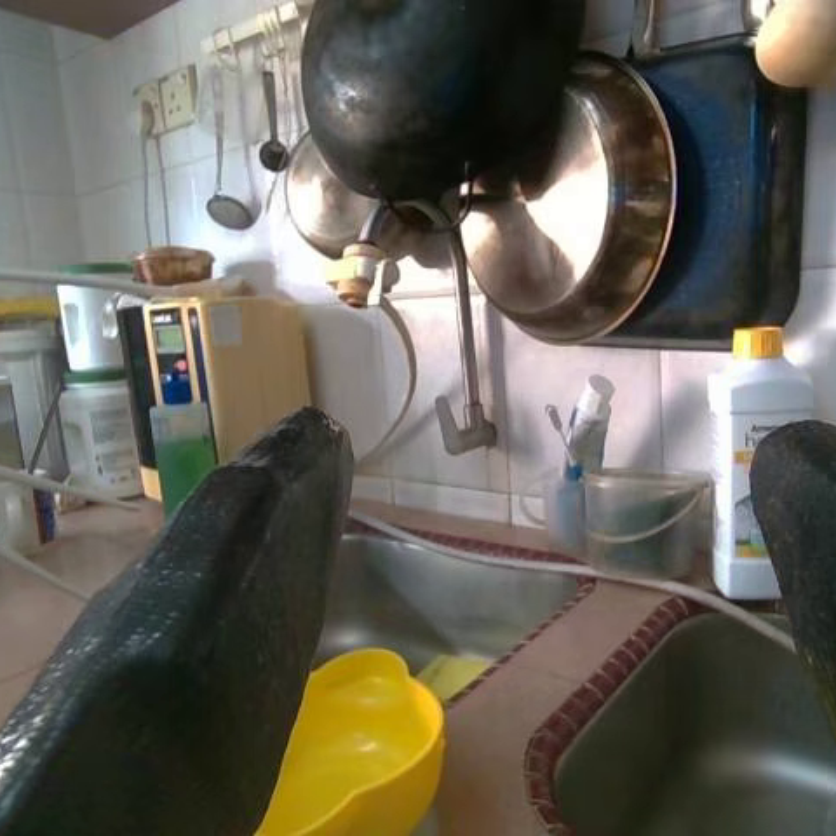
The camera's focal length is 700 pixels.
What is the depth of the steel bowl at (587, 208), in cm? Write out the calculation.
True span ≈ 23.8 cm
Edge pixels: (502, 311), (663, 116)
Span in pixels = √((663 − 502)² + (311 − 116)²) = 253 px
Distance from the camera = focal length × true span / span in pixels = 700 × 23.8 / 253 = 65.8 cm
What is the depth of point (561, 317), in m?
0.69
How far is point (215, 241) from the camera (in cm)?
109.1
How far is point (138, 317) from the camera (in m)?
0.92
